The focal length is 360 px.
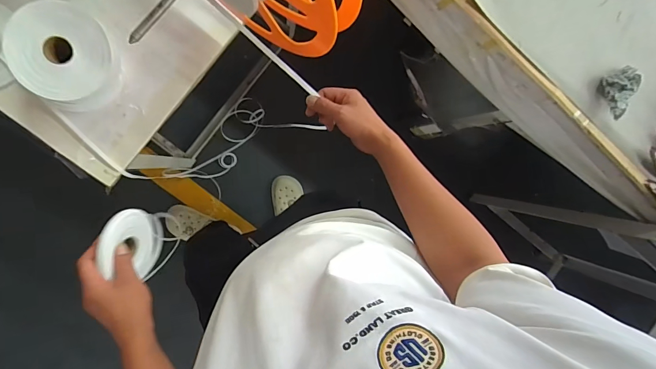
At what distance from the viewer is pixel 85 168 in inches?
23.53

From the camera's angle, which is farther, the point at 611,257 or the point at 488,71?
the point at 611,257

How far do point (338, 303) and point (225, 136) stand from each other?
3.445 ft

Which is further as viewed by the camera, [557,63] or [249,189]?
[249,189]

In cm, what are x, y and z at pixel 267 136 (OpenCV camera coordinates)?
(-24.1, -18.8, 141.1)

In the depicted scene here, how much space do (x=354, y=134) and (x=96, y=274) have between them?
0.385 meters

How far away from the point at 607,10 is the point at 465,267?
1.884ft

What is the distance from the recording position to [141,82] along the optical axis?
0.611 m

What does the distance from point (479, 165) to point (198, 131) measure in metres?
1.049

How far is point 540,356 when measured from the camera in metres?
0.211

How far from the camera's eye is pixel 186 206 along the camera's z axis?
3.973 feet

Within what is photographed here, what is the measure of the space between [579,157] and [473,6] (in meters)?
0.408

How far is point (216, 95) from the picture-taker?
47.64 inches

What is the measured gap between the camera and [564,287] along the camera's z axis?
1.388 m

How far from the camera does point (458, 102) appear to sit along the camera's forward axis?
1.091 metres

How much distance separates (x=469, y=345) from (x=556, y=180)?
103.6 centimetres

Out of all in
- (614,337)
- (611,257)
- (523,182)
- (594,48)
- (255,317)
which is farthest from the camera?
(523,182)

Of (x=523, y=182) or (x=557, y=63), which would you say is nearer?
(x=557, y=63)

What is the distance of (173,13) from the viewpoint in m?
0.598

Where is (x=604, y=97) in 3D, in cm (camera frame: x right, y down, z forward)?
(49.2, -15.6, 65.1)

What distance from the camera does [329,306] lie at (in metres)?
0.291

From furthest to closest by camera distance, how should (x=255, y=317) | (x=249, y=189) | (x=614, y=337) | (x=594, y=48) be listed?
1. (x=249, y=189)
2. (x=594, y=48)
3. (x=255, y=317)
4. (x=614, y=337)

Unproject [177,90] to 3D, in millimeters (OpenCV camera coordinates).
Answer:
(-265, -164, 624)
